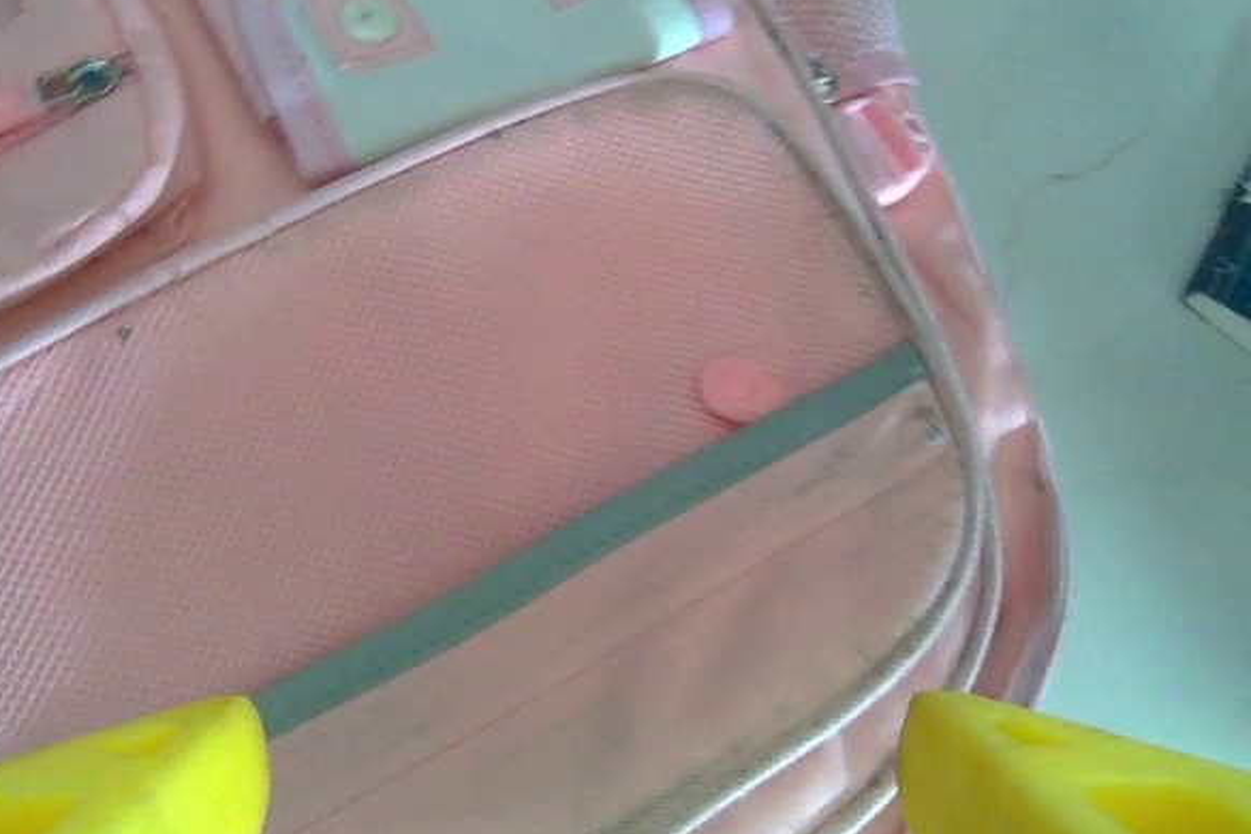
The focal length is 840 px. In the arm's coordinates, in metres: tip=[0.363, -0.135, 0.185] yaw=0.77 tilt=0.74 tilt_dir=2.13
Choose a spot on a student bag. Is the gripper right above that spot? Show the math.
Student bag: at (524, 343)
Where the gripper would land: (510, 707)
Gap right in the picture ≈ 0.004 m
Gap up in the picture ≈ 0.079 m
Picture right, in the arm's axes = (cos(yaw), sin(yaw)) = (cos(0.77), sin(0.77)) = (0.718, 0.696)
Picture up, in the arm's axes = (-sin(yaw), cos(yaw)) = (-0.696, 0.718)
Move = gap right · picture right + gap up · picture up = 0.004 · (0.718, 0.696) + 0.079 · (-0.696, 0.718) = (-0.052, 0.060) m
Target = tip + move = (0.363, -0.135) + (-0.052, 0.060) = (0.311, -0.075) m
Distance to move = √((-0.052)² + 0.060²) = 0.079 m
Lined up (within 0.02 m)? 0.079 ≥ 0.02, so no
